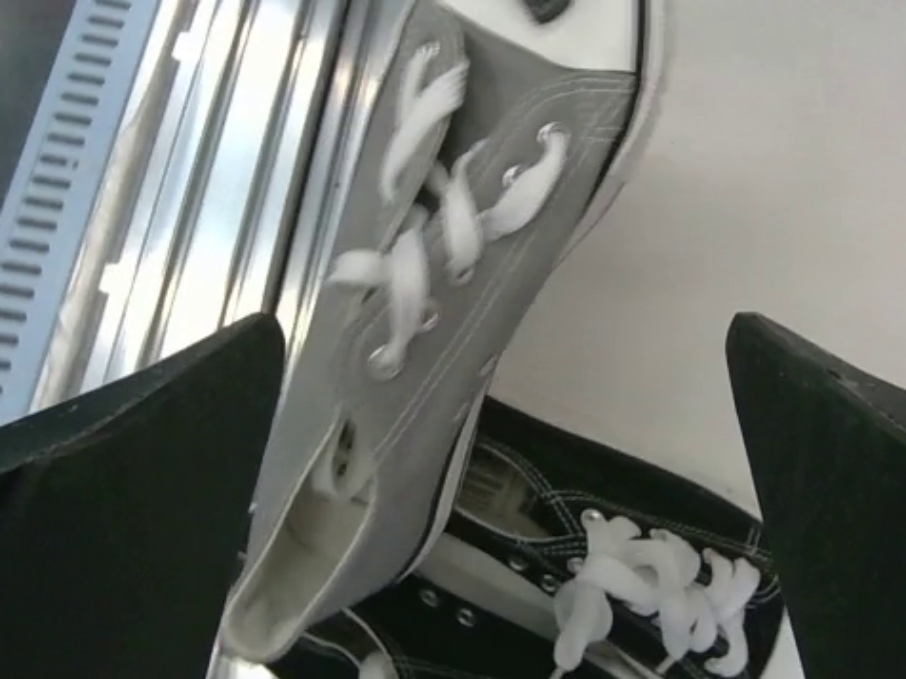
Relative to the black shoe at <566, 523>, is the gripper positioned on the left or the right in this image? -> left
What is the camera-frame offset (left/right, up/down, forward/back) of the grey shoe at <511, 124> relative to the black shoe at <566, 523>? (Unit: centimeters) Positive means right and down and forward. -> -2.0, -14.4, -6.9
